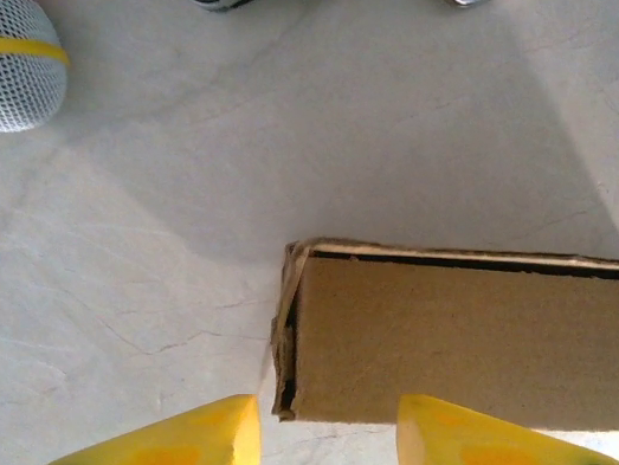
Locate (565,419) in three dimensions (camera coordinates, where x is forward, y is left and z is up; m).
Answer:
(0.135, -0.077, -0.056)

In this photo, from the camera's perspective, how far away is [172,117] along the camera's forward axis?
0.226 metres

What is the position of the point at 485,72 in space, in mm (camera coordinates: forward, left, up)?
(223, -86, 77)

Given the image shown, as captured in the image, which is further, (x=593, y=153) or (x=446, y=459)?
(x=593, y=153)

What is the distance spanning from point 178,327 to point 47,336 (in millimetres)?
71

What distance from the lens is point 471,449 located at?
0.226 ft

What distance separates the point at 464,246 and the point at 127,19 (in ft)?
0.651

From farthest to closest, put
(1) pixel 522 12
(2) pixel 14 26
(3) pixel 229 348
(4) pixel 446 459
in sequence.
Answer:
(3) pixel 229 348, (1) pixel 522 12, (2) pixel 14 26, (4) pixel 446 459

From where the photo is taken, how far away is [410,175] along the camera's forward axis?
236mm

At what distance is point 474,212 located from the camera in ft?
0.795

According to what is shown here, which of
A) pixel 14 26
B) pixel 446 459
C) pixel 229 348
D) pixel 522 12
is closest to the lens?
pixel 446 459

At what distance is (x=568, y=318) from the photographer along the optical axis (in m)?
0.139

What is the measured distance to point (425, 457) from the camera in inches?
2.71

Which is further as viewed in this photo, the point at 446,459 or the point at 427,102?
the point at 427,102

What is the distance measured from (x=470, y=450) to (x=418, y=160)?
182mm

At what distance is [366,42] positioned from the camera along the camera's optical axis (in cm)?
21.9

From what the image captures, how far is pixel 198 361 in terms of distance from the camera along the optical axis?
0.861 feet

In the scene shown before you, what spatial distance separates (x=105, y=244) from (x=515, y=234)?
216 millimetres

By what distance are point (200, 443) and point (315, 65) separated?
187 millimetres

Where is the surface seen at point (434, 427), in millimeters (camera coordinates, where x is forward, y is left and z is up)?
(74, -20, -32)

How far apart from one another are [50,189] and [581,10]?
0.891ft

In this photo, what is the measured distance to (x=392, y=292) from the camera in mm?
131

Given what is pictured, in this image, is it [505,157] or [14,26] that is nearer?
[14,26]
